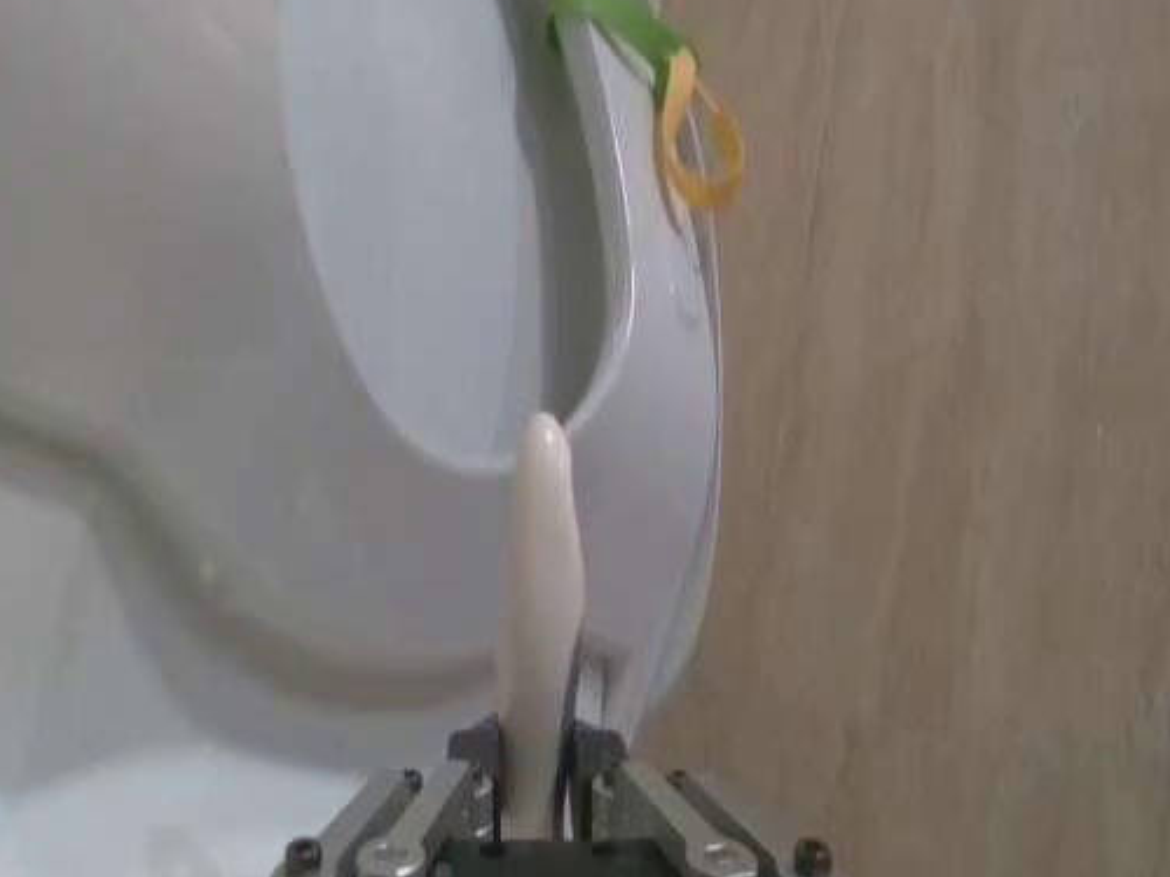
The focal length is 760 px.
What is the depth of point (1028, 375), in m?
0.612
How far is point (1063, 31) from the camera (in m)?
0.654
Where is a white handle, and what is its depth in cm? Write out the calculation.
Pixel: (548, 585)
Opposite edges: (507, 624), (579, 630)
Apparent span = sqrt((579 - 507)**2 + (630 - 624)**2) = 72 px
Physical span ~ 1.7 cm
Depth = focal length * physical span / apparent span = 760 * 1.7 / 72 = 17.9 cm
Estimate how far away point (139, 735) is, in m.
0.275
